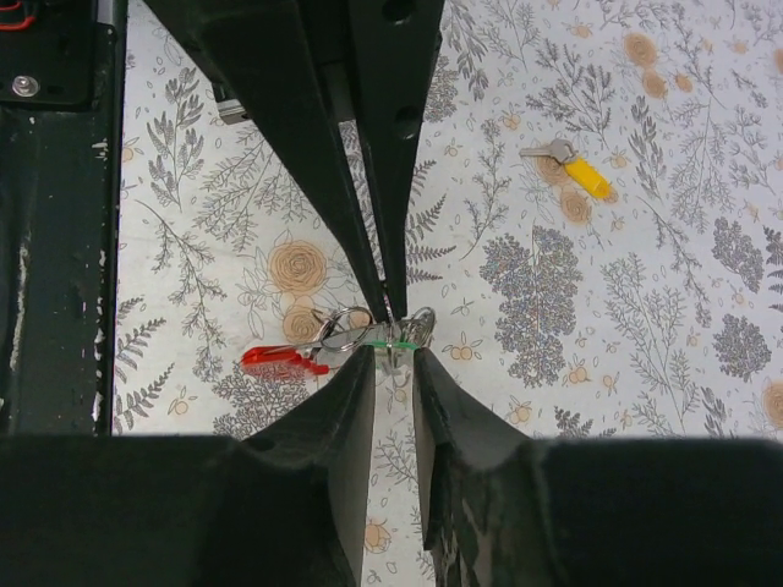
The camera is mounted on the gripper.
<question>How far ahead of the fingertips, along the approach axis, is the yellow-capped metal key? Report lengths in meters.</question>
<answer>0.279 m</answer>
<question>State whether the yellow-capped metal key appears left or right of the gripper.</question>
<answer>Right</answer>
